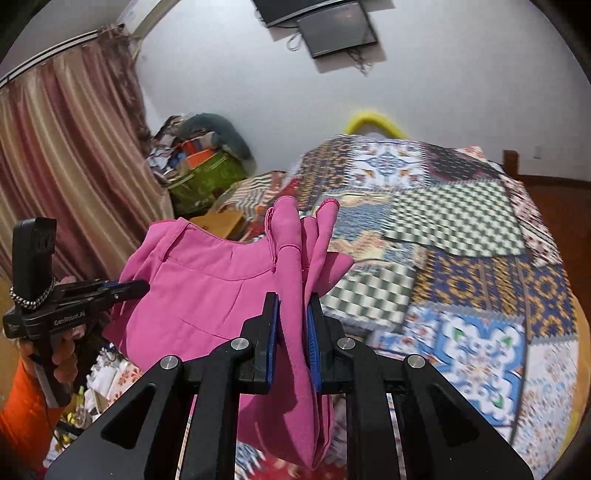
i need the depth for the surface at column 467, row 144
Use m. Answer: About 0.975 m
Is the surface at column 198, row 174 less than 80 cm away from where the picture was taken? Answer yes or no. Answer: No
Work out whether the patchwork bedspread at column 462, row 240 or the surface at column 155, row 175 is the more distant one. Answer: The surface at column 155, row 175
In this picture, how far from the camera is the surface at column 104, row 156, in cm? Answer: About 118.8 cm
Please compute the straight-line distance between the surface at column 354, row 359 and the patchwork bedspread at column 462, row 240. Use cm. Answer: About 36.6 cm
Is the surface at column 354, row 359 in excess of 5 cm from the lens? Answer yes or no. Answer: Yes
